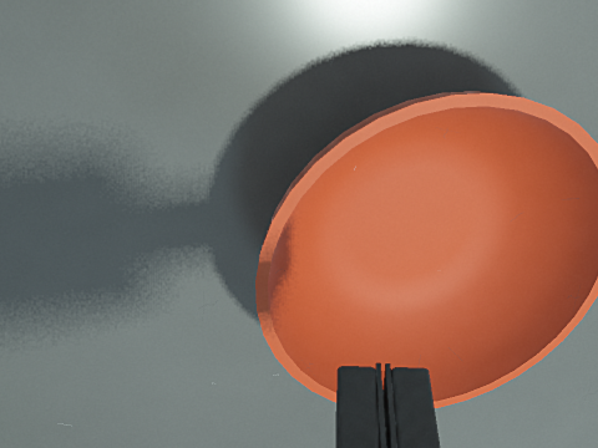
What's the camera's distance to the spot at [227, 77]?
Roughly 0.16 m.

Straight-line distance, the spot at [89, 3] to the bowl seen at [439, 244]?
Roughly 0.11 m.

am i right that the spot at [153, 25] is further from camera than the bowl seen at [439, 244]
No.

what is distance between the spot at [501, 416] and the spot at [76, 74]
Roughly 0.19 m.

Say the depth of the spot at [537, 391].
Roughly 0.24 m.

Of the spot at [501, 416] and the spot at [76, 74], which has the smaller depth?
The spot at [76, 74].

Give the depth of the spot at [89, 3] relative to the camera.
Roughly 0.14 m.

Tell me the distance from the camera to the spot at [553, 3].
Roughly 0.16 m.

